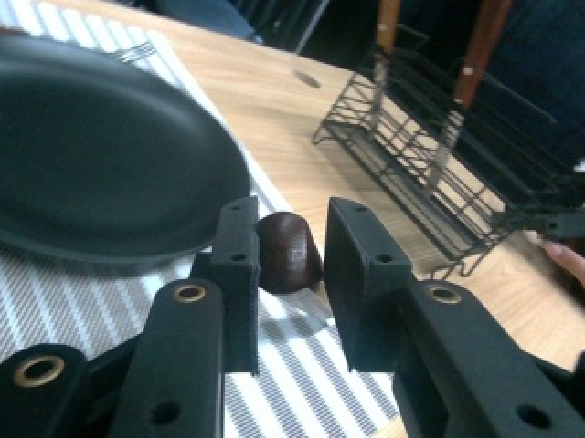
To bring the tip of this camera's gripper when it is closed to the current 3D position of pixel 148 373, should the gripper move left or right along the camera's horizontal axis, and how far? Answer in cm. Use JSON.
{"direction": "left", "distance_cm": 1.9}

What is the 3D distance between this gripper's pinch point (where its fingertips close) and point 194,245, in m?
0.115

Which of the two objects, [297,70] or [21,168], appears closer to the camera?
[21,168]

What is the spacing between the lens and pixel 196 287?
0.230ft

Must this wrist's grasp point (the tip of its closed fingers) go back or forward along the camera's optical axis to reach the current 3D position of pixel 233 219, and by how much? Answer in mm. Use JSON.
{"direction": "back", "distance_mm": 18}

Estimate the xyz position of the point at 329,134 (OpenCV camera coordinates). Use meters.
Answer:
(0.045, -0.106, 0.498)

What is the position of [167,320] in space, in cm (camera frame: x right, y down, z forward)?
(-2.0, 1.6, 6.1)

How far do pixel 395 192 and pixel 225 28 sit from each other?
36.22 inches

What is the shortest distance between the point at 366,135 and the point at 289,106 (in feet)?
0.359

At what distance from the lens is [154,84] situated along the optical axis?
31.2cm

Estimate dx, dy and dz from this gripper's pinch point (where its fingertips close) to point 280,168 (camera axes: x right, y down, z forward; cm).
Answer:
(-1.2, -5.4, 26.2)

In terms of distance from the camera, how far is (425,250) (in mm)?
407

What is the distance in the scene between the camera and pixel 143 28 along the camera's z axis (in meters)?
0.446

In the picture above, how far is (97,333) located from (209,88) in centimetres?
31.2

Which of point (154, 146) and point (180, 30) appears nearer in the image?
point (154, 146)

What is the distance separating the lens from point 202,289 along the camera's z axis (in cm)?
7.0

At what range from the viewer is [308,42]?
1.529m

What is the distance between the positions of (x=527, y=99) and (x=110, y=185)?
4.737 feet

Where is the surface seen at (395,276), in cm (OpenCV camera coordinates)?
(1.9, 1.1, 7.6)

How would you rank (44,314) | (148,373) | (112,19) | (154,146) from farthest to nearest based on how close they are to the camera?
(112,19), (154,146), (44,314), (148,373)

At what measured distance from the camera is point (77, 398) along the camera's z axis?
50mm

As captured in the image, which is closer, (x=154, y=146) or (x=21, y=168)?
(x=21, y=168)

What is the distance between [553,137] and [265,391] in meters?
1.411

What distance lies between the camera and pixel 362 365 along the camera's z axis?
3.28 inches

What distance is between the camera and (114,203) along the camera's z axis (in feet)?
0.743

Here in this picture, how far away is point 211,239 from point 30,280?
92mm

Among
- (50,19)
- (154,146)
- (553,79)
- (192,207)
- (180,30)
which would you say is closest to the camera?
(192,207)
